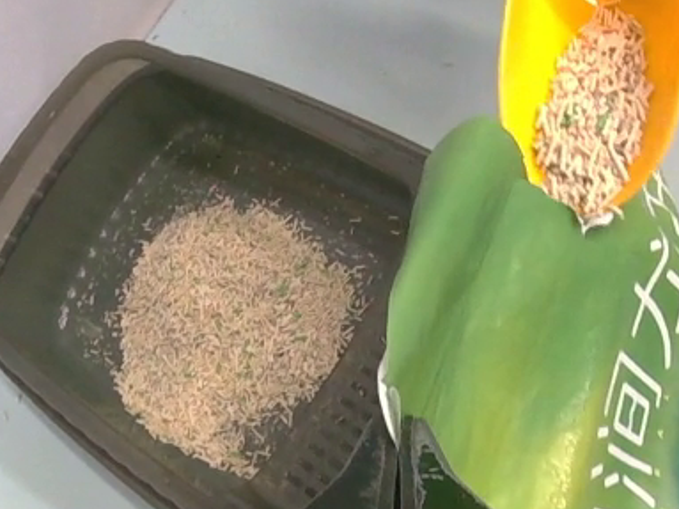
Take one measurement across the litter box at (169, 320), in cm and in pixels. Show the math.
Real span ≈ 24.1 cm
Edges: (85, 443), (320, 104)
Apparent span = √((320 - 85)² + (443 - 104)²) = 412 px
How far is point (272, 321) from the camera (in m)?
0.461
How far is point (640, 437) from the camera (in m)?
0.227
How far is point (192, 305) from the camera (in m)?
0.480
